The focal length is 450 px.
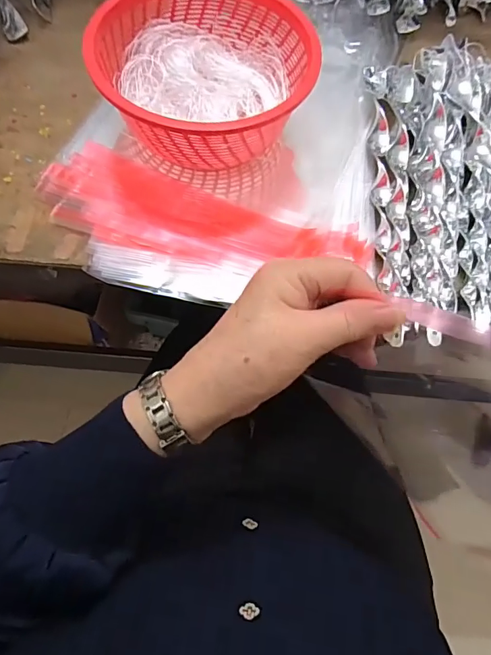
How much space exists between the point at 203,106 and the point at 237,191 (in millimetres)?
78

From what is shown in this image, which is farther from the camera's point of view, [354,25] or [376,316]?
[354,25]

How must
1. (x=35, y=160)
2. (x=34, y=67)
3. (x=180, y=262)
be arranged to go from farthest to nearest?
(x=34, y=67)
(x=35, y=160)
(x=180, y=262)

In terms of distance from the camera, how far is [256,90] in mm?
412

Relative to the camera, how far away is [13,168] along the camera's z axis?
402 mm

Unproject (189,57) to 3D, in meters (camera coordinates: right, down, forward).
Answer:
(-0.052, -0.249, 0.407)

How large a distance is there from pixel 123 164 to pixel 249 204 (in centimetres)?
11.9

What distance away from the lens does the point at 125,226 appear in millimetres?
375

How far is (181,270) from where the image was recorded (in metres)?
0.36

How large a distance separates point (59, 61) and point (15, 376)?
833mm

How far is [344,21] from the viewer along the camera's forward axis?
20.33 inches

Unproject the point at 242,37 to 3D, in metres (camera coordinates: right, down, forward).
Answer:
(-0.003, -0.275, 0.417)

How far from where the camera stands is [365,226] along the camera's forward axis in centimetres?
37.4

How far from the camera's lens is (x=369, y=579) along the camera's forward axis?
1.141 ft

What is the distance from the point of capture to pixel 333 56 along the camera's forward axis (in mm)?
496

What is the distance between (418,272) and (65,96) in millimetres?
377

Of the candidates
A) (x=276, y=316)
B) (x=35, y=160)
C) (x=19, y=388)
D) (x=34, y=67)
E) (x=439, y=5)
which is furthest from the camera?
(x=19, y=388)

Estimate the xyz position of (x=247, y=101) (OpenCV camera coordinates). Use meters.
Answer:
(0.002, -0.208, 0.407)

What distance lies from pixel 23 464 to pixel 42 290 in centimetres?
63.1

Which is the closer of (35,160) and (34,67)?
(35,160)

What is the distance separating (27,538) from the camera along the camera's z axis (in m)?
0.23

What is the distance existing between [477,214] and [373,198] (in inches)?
3.40

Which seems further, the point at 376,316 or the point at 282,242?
the point at 282,242
